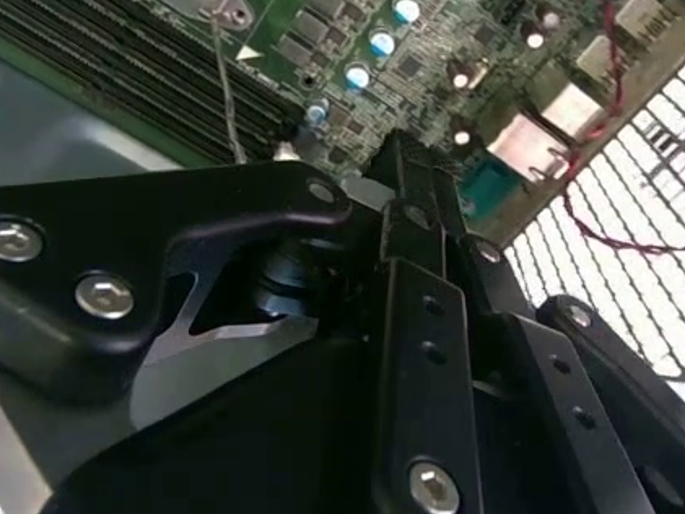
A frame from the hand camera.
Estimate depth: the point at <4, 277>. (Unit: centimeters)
6.8 cm

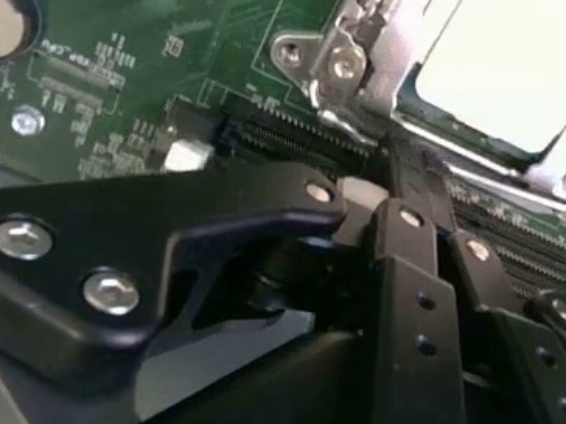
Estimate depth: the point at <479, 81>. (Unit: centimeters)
14.0 cm

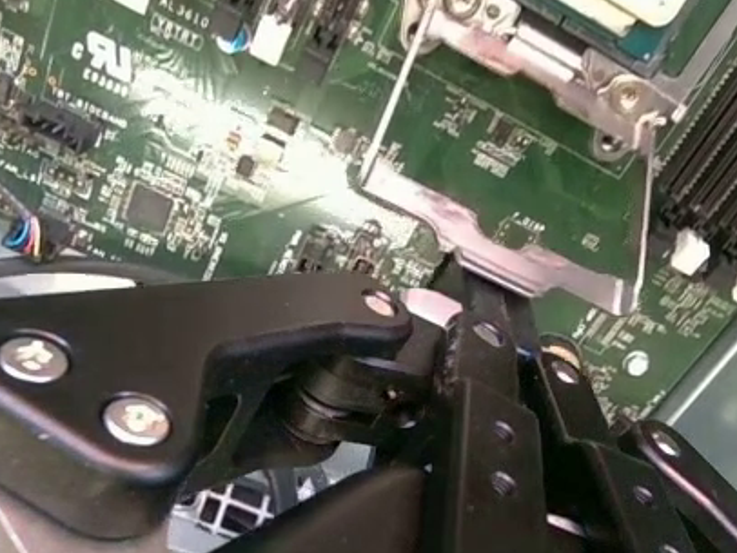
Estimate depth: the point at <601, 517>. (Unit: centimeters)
8.6 cm

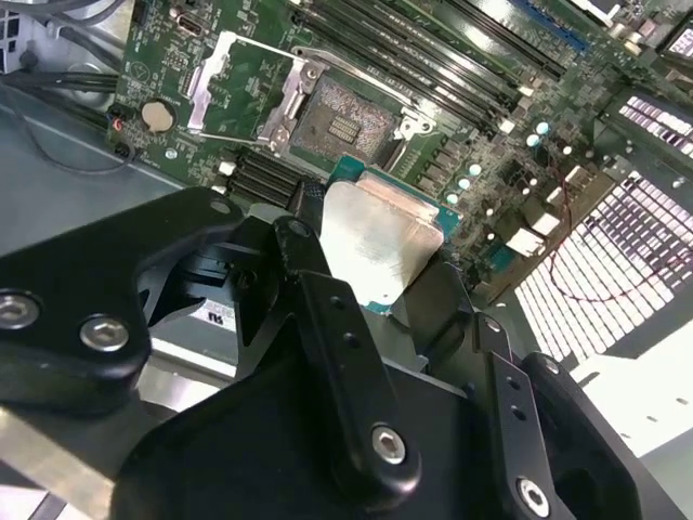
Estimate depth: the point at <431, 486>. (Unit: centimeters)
6.7 cm

